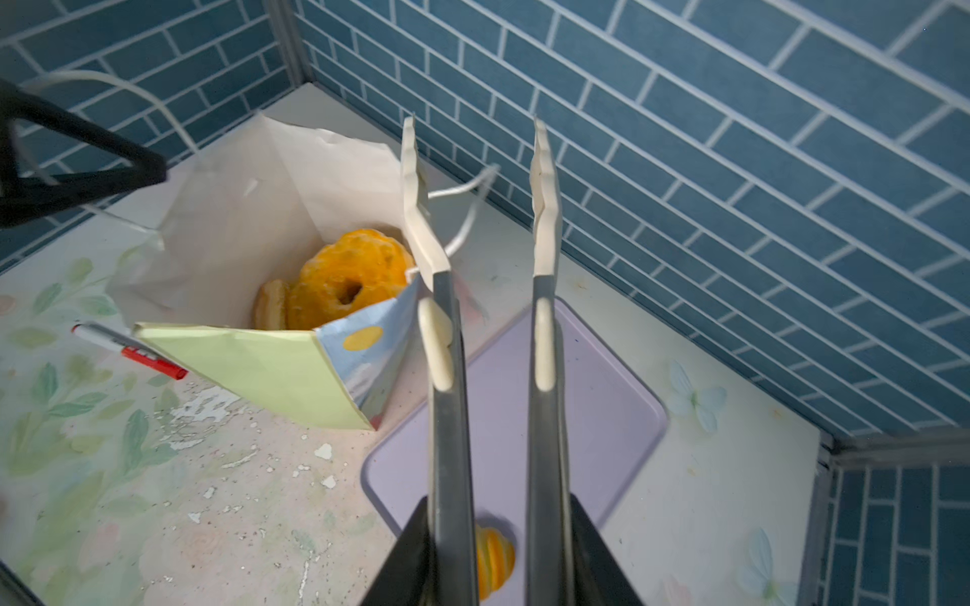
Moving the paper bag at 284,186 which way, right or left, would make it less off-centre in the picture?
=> Right
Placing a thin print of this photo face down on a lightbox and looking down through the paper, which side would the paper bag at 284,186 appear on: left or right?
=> Right
